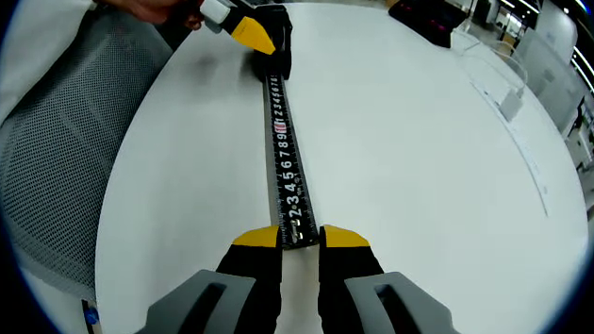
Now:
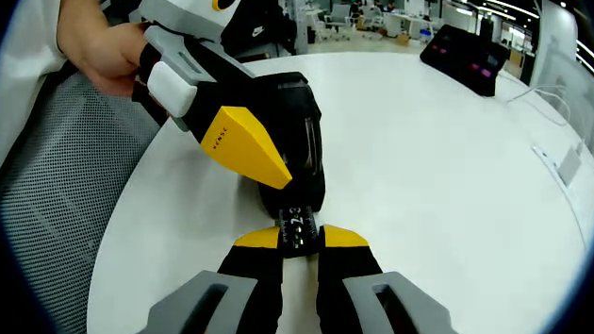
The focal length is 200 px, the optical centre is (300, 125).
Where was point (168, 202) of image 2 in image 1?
[188, 88]
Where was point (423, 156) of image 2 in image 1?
[365, 66]
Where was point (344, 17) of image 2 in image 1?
out of view
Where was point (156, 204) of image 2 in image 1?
[179, 91]
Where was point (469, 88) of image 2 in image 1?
[428, 40]
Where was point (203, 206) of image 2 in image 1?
[214, 85]
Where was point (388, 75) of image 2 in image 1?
[355, 21]
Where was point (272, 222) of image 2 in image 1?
[259, 88]
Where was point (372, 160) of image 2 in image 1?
[327, 63]
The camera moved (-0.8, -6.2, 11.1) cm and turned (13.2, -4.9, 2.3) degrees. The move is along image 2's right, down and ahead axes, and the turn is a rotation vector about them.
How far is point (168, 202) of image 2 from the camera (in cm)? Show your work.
Match in image 1: (188, 88)
Lens distortion: too large to triangulate
Estimated depth ≈ 15.2 cm
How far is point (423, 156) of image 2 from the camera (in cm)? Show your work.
Match in image 1: (365, 66)
Lens distortion: too large to triangulate
Estimated depth ≈ 18.4 cm
